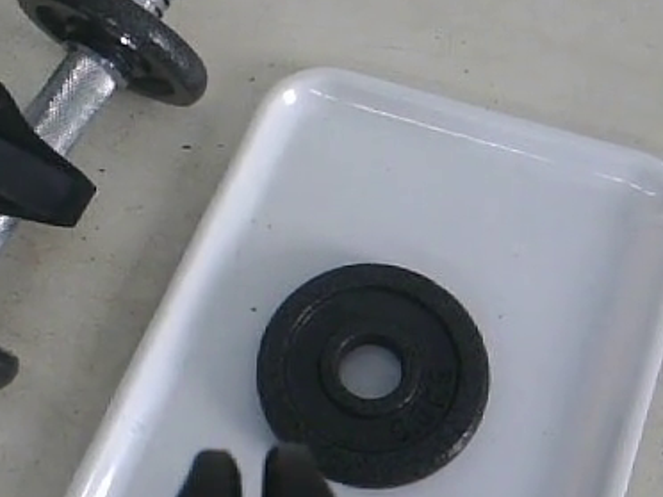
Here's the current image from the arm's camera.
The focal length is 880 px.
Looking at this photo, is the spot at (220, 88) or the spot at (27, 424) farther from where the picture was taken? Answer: The spot at (220, 88).
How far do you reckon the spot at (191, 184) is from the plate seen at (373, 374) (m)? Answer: 0.129 m.
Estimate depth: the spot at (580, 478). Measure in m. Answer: 0.348 m.
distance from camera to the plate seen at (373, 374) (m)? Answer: 0.368 m.
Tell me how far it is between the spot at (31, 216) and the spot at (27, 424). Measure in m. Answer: 0.101 m.
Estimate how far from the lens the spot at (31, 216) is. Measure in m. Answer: 0.323 m.
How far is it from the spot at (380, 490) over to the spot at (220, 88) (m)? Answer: 0.213 m.
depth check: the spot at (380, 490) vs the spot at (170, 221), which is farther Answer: The spot at (170, 221).
